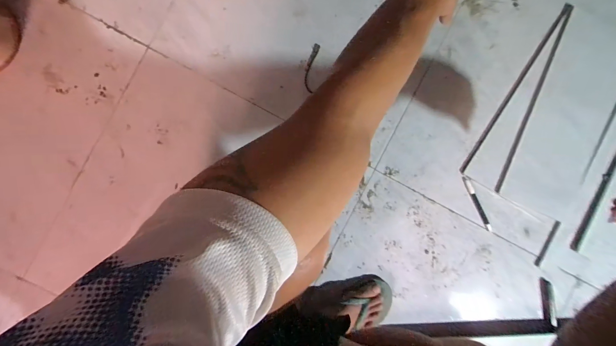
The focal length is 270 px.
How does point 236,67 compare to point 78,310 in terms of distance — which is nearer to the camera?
point 78,310

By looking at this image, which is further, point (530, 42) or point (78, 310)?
point (530, 42)

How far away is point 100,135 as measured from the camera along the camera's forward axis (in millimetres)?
604

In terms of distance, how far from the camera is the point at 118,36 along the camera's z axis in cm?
60.6

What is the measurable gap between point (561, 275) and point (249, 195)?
806 mm

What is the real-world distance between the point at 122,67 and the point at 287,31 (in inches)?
15.05

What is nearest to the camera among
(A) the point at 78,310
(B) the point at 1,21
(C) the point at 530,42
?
(A) the point at 78,310

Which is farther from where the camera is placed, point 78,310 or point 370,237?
point 370,237

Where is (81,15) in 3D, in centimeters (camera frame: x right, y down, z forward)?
(-50.0, -34.8, 59.6)

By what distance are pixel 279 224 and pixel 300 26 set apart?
0.606m

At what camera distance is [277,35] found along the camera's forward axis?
2.078 feet

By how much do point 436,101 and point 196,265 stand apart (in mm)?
662

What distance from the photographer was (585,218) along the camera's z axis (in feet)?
2.067

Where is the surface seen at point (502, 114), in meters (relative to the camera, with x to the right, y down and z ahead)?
(0.463, -0.139, 0.642)

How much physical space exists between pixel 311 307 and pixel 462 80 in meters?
0.614

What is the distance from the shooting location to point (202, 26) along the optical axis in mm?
619

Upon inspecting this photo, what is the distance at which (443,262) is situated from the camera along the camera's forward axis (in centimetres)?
63.5

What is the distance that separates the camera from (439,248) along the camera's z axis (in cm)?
63.7

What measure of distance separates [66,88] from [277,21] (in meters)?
0.497

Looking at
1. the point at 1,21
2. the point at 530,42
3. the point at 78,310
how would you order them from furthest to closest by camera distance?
the point at 530,42 → the point at 1,21 → the point at 78,310

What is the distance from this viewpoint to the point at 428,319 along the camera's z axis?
2.025 feet

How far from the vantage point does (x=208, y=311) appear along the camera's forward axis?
0.120 meters

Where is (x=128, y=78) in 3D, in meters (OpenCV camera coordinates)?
(-0.405, -0.213, 0.608)
